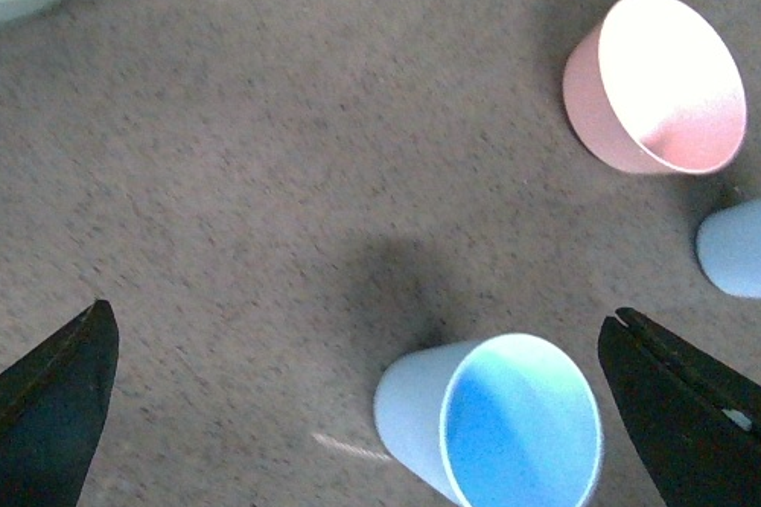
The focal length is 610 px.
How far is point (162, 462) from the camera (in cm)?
26.5
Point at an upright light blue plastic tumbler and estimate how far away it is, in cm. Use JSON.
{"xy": [498, 436], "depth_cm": 28.0}
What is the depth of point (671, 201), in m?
0.402
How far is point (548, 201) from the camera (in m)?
0.370
